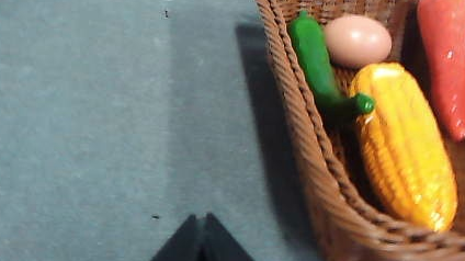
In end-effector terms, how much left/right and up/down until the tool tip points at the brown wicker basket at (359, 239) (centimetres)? 6.6 cm to the right, 5.6 cm down.
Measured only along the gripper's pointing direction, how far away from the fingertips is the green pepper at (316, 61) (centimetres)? Approx. 25.6 cm.
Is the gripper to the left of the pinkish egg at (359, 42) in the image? Yes.
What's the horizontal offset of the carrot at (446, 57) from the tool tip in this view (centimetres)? 19.3 cm to the right.
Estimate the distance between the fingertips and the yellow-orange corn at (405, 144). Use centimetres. Approx. 19.3 cm.
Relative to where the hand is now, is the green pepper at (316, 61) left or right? Right.
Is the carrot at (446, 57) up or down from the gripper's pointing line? Down.
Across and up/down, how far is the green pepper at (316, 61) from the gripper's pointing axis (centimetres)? 8.4 cm to the right, 2.7 cm down.
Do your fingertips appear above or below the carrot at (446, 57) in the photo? Below.
